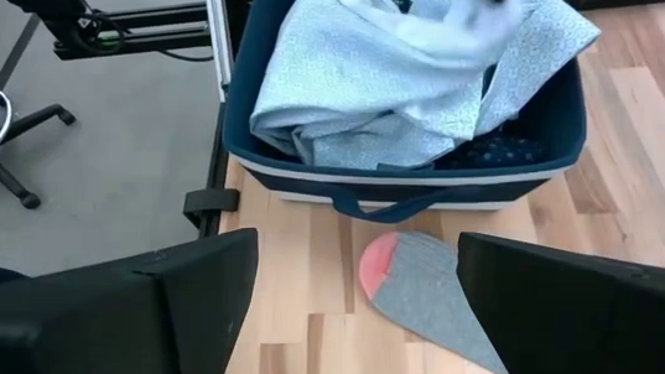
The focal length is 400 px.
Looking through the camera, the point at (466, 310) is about 37cm away.
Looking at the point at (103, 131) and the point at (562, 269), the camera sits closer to the point at (562, 269).
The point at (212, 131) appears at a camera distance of 156cm.
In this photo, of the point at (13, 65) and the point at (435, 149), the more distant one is the point at (13, 65).
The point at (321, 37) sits 34cm from the camera.
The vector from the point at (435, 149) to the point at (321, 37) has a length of 14cm.
